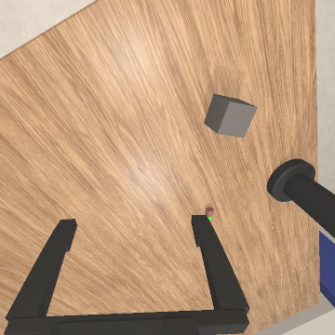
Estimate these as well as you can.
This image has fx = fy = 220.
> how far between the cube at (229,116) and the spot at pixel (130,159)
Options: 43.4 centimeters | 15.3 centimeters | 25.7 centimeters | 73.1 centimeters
15.3 centimeters
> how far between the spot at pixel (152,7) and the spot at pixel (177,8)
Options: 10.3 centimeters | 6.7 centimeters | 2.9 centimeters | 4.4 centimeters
2.9 centimeters
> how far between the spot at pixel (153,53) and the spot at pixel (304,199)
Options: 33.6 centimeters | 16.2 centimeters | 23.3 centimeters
33.6 centimeters
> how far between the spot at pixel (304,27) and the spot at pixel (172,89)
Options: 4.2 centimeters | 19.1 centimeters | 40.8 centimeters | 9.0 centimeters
19.1 centimeters
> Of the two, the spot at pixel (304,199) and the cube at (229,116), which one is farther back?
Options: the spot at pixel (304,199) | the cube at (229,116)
the spot at pixel (304,199)
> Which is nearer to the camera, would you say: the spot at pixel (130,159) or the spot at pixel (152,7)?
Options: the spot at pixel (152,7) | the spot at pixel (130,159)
the spot at pixel (152,7)
